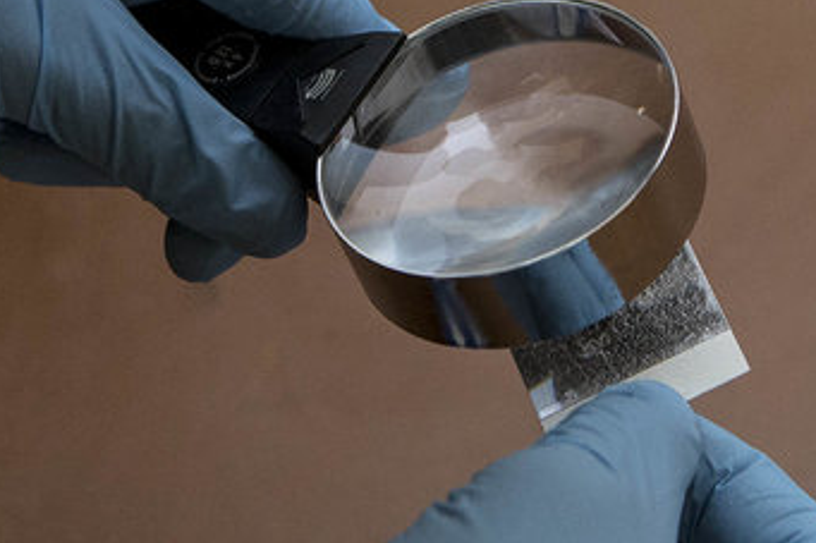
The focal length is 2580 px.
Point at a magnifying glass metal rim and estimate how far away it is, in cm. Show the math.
Position in the image: (604, 245)
Opposite edges: (403, 326), (676, 68)
Size in the image = sqrt((676 - 403)^2 + (326 - 68)^2) = 376 px
Actual size: about 7.3 cm
Depth = focal length * actual size / size in the image = 2580 * 7.3 / 376 = 50.1 cm
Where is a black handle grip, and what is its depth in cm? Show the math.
Position in the image: (273, 75)
Opposite edges: (132, 10), (355, 106)
Size in the image = sqrt((355 - 132)^2 + (106 - 10)^2) = 243 px
Actual size: about 5.2 cm
Depth = focal length * actual size / size in the image = 2580 * 5.2 / 243 = 55.2 cm
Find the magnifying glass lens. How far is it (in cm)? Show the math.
Position in the image: (496, 149)
Opposite edges: (324, 206), (673, 92)
Size in the image = sqrt((673 - 324)^2 + (206 - 92)^2) = 367 px
Actual size: about 7.7 cm
Depth = focal length * actual size / size in the image = 2580 * 7.7 / 367 = 54.1 cm
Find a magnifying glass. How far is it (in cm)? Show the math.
Position in the image: (472, 154)
Opposite edges: (137, 15), (692, 226)
Size in the image = sqrt((692 - 137)^2 + (226 - 15)^2) = 594 px
Actual size: about 12.3 cm
Depth = focal length * actual size / size in the image = 2580 * 12.3 / 594 = 53.4 cm
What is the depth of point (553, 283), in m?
0.494
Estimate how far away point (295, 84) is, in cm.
55.4
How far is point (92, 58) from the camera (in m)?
0.556
